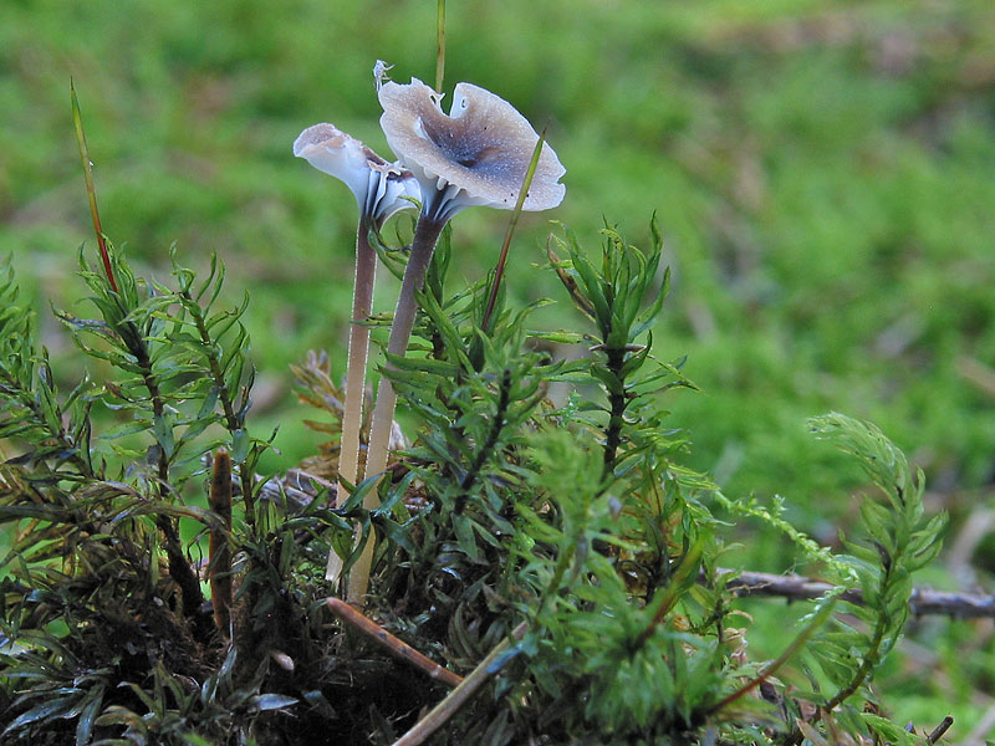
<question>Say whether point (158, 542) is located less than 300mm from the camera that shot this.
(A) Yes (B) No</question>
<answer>A</answer>
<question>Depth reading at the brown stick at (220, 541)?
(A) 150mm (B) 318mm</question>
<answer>A</answer>
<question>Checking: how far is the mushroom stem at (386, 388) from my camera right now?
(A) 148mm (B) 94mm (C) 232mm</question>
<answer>A</answer>
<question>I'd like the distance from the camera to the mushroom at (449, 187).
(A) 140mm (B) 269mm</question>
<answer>A</answer>
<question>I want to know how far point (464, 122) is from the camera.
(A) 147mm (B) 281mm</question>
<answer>A</answer>
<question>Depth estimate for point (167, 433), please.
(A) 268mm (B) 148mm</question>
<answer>B</answer>
